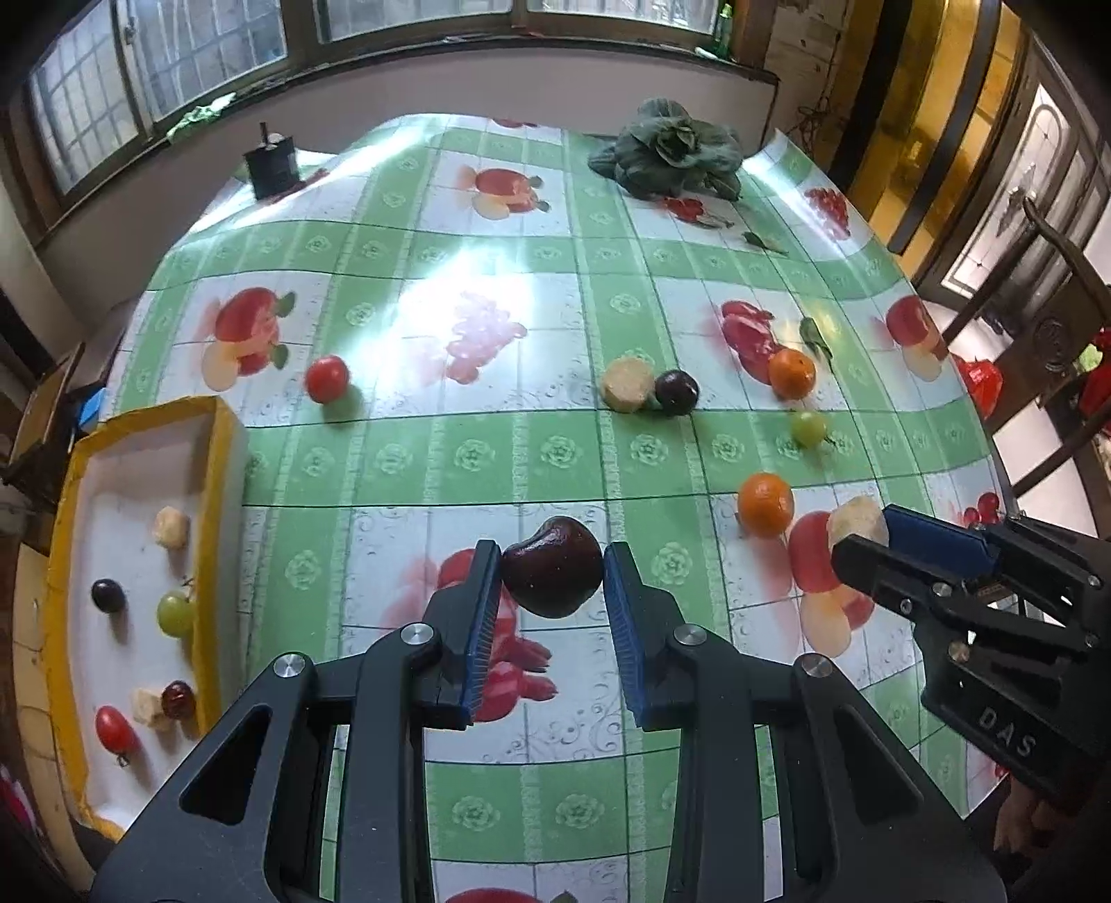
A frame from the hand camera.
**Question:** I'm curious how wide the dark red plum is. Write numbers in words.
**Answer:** twenty-eight millimetres

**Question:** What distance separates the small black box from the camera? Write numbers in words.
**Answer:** two hundred ninety-nine millimetres

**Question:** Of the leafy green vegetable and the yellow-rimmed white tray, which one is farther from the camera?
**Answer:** the leafy green vegetable

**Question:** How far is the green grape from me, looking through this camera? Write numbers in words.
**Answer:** two hundred forty-two millimetres

